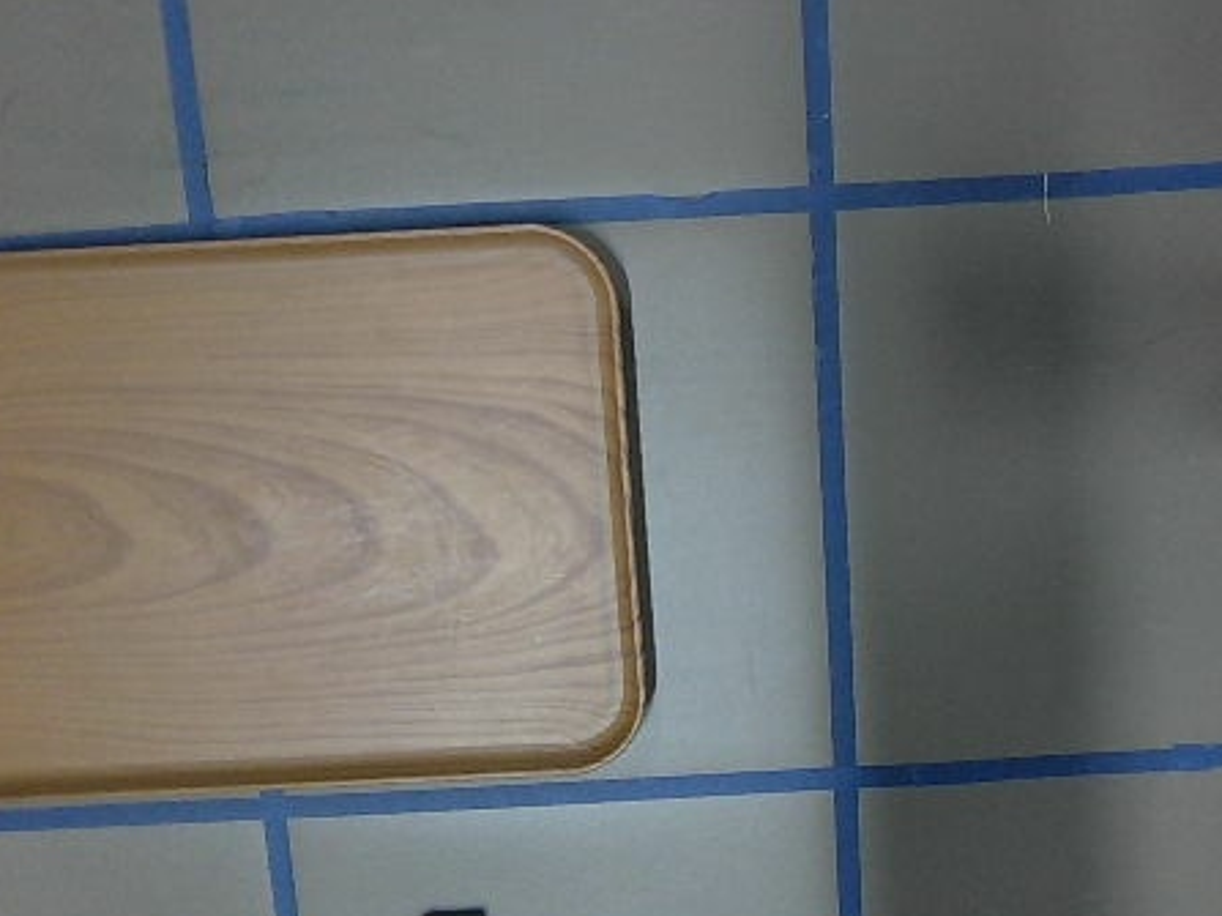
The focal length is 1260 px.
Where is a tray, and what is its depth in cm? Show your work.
Position in the image: (280, 509)
Edges: (246, 241), (273, 782)
Apparent span = √((273 - 246)² + (782 - 241)²) = 542 px
Physical span ≈ 22.4 cm
Depth = focal length × physical span / apparent span = 1260 × 22.4 / 542 = 52.1 cm
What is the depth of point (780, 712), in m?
0.531
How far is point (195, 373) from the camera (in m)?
0.505
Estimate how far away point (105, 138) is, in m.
0.490
